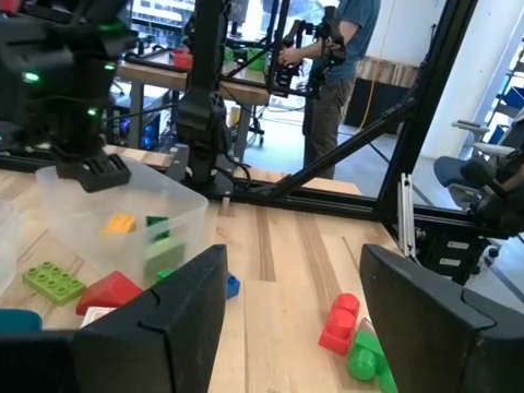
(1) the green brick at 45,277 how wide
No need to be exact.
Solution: 3 cm
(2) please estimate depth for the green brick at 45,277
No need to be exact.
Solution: 38 cm
